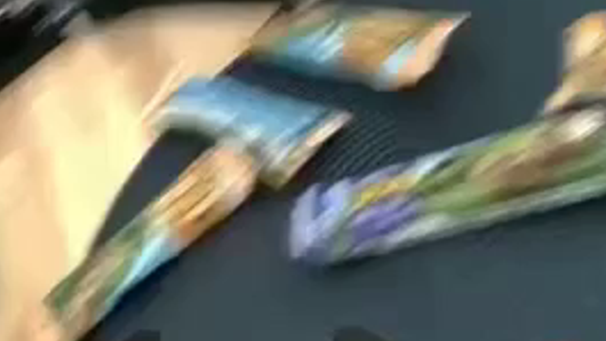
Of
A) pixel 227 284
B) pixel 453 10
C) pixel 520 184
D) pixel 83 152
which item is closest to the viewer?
pixel 520 184

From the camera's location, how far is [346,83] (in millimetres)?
400

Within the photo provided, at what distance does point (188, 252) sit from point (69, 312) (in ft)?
0.23

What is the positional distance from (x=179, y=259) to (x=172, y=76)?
0.545 ft

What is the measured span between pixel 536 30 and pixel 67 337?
0.27 m

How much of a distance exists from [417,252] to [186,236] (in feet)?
0.39

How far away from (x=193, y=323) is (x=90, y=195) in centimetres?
14.8

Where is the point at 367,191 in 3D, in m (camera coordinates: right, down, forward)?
(0.026, 0.009, 0.323)

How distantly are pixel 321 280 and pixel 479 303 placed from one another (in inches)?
2.72

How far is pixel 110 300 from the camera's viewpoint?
357 mm

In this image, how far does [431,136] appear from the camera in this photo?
0.35m

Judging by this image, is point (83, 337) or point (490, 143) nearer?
point (490, 143)

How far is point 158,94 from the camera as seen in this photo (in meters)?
0.49

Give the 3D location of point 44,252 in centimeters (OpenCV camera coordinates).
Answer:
(-15.7, 5.0, 43.1)

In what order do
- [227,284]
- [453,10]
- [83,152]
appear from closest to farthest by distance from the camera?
[227,284] < [453,10] < [83,152]

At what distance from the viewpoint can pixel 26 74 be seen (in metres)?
0.62

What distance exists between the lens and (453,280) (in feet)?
0.96

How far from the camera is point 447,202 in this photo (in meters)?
0.30

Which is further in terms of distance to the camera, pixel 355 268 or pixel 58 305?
pixel 58 305

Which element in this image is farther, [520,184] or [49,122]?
[49,122]

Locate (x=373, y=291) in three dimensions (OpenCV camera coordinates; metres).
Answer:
(0.028, 0.049, 0.305)

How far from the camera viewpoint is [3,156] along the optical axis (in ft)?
1.77

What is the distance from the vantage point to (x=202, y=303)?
342mm
